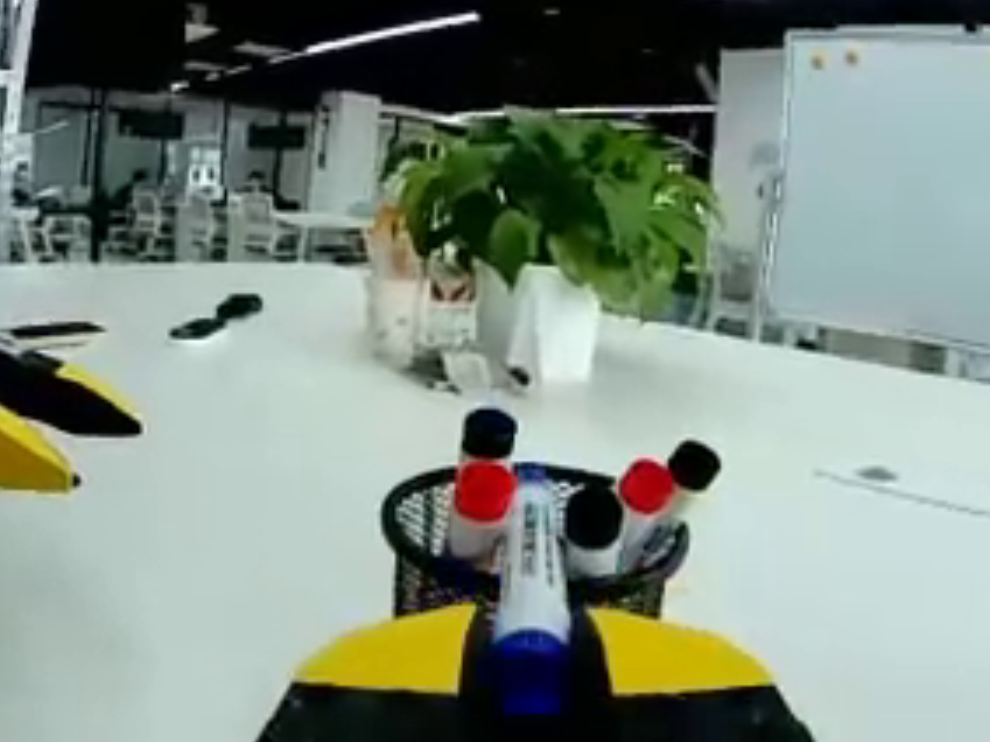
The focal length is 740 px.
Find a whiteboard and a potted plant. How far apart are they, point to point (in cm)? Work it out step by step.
Whiteboard: at (956, 162), depth ≈ 118.1 cm
Potted plant: at (575, 215), depth ≈ 73.4 cm
Gap in the image plane ≈ 79.3 cm
Depth gap = 118.1 - 73.4 = 44.7 cm
Distance = √(gap in the image plane² + depth gap²) = √(79.3² + 44.7²) = 91.0 cm
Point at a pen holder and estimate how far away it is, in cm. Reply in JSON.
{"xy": [428, 579], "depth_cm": 18.3}
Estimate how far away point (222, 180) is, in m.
5.839
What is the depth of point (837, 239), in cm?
135.5
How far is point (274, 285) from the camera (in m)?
1.438
